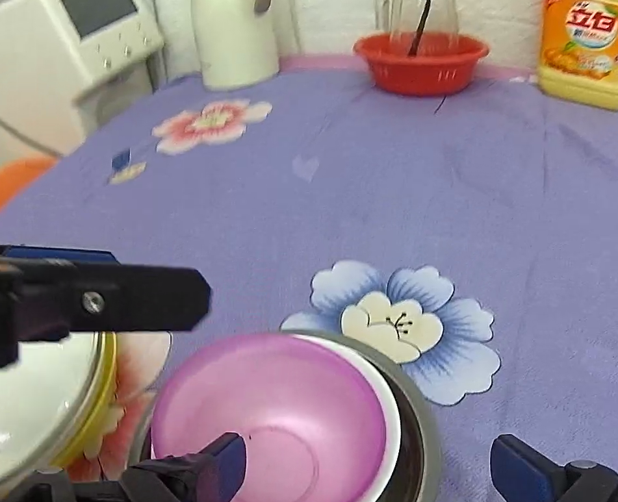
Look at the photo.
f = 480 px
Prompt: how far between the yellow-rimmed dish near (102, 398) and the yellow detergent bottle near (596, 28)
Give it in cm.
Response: They're about 65.4 cm apart.

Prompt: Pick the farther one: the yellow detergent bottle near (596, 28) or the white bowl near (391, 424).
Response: Looks like the yellow detergent bottle.

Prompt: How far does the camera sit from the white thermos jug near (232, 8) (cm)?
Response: 66.4 cm or so.

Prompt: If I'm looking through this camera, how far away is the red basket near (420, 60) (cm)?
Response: Somewhere near 55.2 cm.

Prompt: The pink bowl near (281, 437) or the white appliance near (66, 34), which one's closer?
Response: The pink bowl, it seems.

